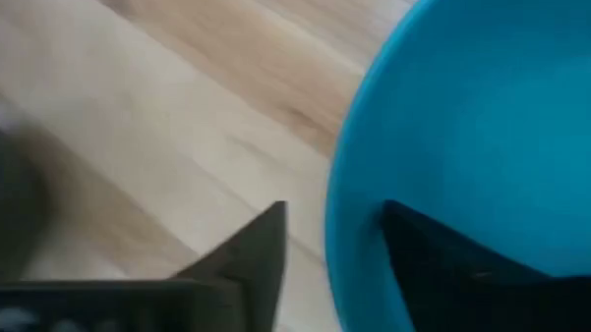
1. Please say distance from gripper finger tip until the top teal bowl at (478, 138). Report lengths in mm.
59 mm
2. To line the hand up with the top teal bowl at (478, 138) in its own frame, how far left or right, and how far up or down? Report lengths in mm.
53 mm right and 21 mm up
